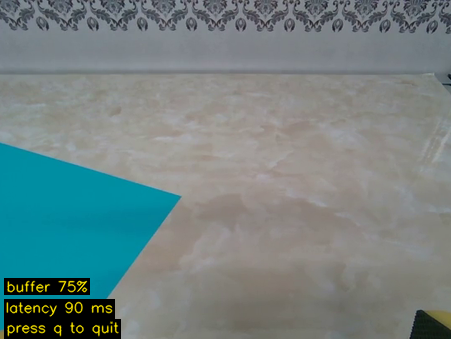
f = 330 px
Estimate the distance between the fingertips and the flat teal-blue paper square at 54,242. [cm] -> 18.8 centimeters
